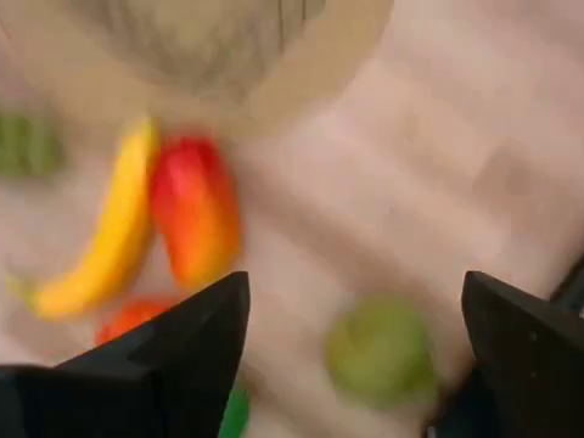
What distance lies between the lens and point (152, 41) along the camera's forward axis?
34.6cm

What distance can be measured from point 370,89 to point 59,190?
28.2cm

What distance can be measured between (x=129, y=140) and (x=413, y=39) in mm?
242

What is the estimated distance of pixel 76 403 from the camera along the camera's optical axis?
4.3 centimetres

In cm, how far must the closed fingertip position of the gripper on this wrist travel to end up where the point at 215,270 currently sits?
22.2

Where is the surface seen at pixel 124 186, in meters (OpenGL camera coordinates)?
(-0.128, 0.025, -0.314)

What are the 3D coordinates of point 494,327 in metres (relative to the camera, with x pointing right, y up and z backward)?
(0.047, -0.025, -0.088)

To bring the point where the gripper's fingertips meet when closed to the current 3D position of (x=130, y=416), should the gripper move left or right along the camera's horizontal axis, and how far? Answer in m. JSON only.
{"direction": "left", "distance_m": 0.039}

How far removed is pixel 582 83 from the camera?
0.300 m

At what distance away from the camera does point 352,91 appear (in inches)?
12.78

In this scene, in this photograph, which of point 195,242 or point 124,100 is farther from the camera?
point 124,100

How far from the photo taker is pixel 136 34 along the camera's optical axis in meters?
0.348

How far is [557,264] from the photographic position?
0.302 meters

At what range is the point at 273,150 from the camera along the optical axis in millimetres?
333

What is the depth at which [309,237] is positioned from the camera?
1.078 ft

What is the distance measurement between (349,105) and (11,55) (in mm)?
301

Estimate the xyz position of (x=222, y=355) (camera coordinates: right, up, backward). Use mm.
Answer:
(-15, -29, -86)

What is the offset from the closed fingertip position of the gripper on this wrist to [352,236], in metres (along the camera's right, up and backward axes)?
(0.032, 0.005, -0.216)

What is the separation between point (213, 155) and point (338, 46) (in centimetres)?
13.7

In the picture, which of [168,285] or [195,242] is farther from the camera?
[168,285]

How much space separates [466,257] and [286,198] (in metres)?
0.154

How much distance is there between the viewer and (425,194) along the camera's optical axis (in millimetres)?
315

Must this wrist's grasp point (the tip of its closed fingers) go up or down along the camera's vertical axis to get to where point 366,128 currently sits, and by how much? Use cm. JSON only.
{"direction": "up", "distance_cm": 9.3}

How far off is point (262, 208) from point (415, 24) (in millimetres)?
197
